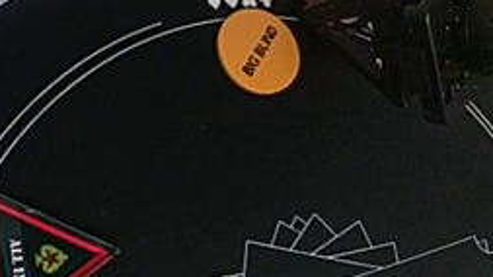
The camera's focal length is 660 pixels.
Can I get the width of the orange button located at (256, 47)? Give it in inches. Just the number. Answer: 1.9
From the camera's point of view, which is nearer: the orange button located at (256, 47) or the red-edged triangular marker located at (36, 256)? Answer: red-edged triangular marker
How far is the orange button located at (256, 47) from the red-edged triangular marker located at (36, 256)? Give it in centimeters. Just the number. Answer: 15.9
